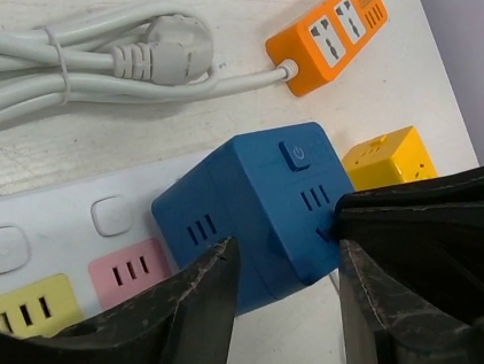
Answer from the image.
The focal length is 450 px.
Depth-wise, along the approach, the blue cube plug at (x=260, y=206) lies in front of the fingers by 0.6 in.
In the photo, the yellow cube at (x=387, y=160) is found to the right of the gripper.
The axial distance from the jaws to the orange power strip at (x=329, y=33) is 9.2 in.
